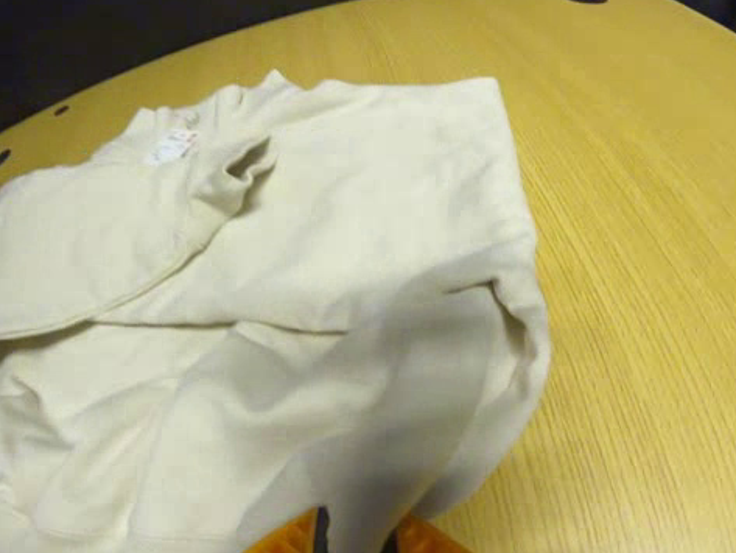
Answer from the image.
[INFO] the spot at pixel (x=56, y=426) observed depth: 22.9 centimetres
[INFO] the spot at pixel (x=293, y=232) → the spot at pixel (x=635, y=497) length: 24.5 centimetres
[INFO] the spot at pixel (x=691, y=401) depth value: 18.7 centimetres
